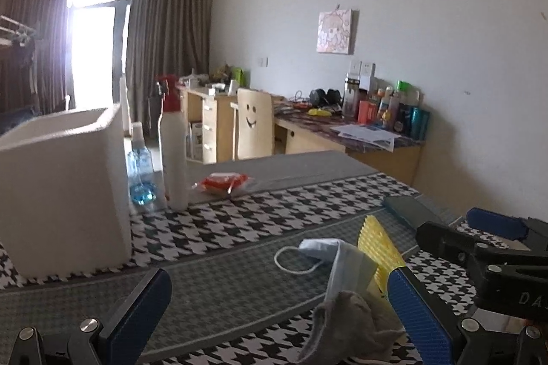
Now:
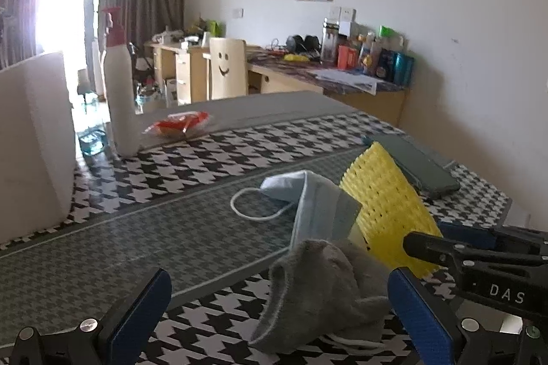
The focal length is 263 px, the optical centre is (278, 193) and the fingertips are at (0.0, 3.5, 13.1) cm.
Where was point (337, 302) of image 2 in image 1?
[360, 333]
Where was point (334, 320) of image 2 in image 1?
[356, 346]
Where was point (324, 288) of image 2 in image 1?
[351, 324]
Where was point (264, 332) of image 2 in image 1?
[308, 354]
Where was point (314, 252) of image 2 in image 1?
[344, 299]
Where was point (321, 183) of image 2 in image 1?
[350, 250]
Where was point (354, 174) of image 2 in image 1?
[372, 236]
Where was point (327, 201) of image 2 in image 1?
[353, 263]
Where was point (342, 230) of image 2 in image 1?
[363, 284]
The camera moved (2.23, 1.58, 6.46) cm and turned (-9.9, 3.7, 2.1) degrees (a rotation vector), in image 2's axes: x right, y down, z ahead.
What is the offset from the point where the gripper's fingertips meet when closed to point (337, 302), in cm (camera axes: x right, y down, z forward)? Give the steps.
In image 1: (360, 333)
Lens distortion: too large to triangulate
Estimated depth ≈ 13.1 cm
Right of the camera ≈ 3.2 cm
Down from the camera ≈ 5.9 cm
Offset = (right, down, depth) - fingertips = (3.2, 5.9, 13.1) - (0.0, 3.5, 13.1) = (3.2, 2.4, 0.0) cm
Between the fingers? no
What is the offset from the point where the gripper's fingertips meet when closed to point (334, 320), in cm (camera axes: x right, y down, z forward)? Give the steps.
In image 1: (356, 346)
Lens distortion: too large to triangulate
Estimated depth ≈ 13.1 cm
Right of the camera ≈ 3.1 cm
Down from the camera ≈ 7.1 cm
Offset = (right, down, depth) - fingertips = (3.1, 7.1, 13.1) - (0.0, 3.5, 13.1) = (3.1, 3.6, 0.0) cm
Between the fingers? no
